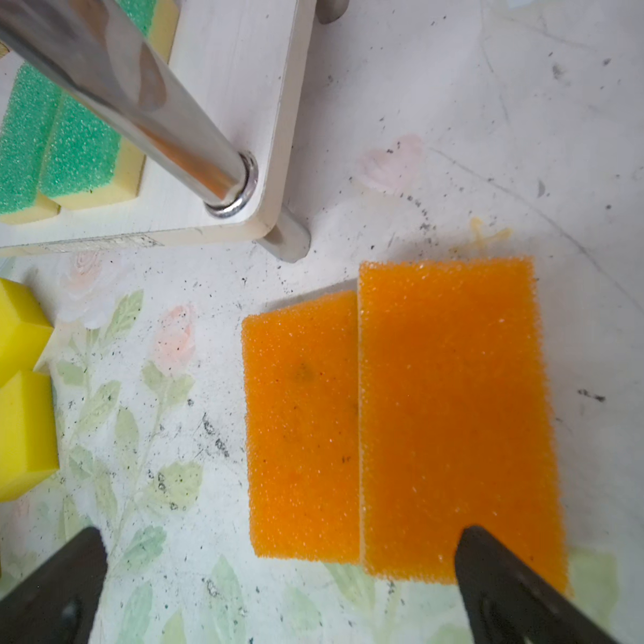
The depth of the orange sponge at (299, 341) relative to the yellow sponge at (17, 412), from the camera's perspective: closer.
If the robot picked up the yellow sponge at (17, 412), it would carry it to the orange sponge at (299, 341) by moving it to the right in the frame.
